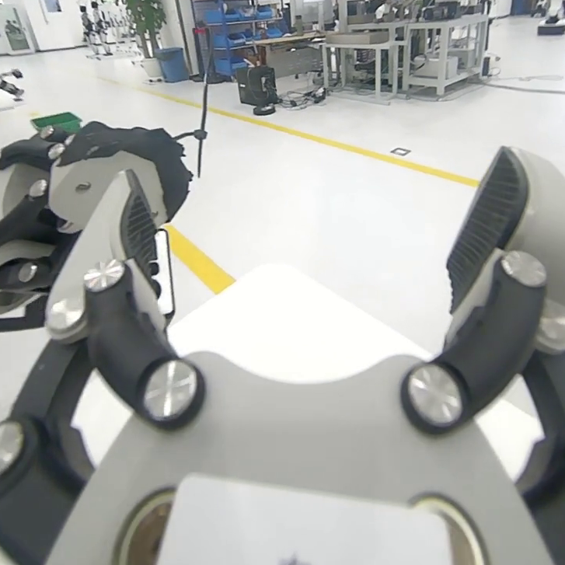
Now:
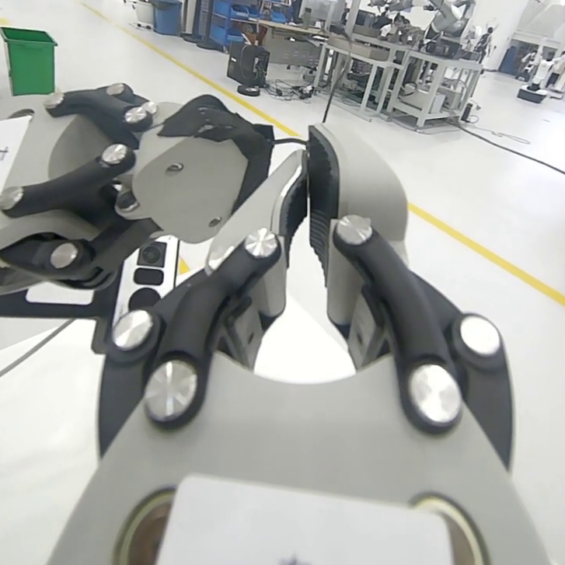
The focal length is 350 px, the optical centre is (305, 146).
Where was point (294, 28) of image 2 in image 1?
[290, 38]
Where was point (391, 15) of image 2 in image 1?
out of view
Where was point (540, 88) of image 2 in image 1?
[559, 18]
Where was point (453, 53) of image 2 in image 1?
[453, 12]
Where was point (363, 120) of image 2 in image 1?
[381, 105]
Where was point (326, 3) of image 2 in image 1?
[314, 5]
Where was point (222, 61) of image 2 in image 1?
[233, 90]
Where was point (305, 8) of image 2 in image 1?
[295, 16]
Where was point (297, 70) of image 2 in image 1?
[305, 77]
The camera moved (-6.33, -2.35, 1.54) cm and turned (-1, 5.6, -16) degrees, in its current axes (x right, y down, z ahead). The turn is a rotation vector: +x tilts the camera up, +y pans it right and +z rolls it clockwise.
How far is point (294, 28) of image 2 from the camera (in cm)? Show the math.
Match in image 1: (290, 38)
Lens distortion: small
Corrected for the turn = (290, 38) rotated by (1, -5.6, 16) degrees = (287, 26)
Parallax in x = 287 - 294 = -7 px, too small to triangulate
Depth ≈ 423.7 cm
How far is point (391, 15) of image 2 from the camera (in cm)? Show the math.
Match in image 1: out of view, so can't triangulate
Depth ≈ 444.4 cm
